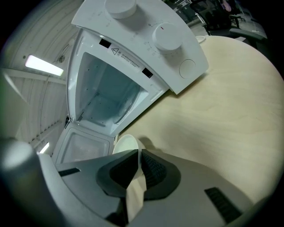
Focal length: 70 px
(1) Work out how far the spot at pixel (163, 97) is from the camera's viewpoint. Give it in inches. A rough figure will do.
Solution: Maybe 7 inches.
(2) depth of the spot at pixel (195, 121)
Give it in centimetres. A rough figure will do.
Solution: Somewhere near 10 centimetres.
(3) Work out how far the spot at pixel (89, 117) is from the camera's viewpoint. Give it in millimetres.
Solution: 293 millimetres.
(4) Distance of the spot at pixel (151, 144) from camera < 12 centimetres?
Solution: No
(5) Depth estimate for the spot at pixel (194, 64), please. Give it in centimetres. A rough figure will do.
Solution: Around 8 centimetres.
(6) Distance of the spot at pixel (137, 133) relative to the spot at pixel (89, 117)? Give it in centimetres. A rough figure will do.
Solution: ~26 centimetres
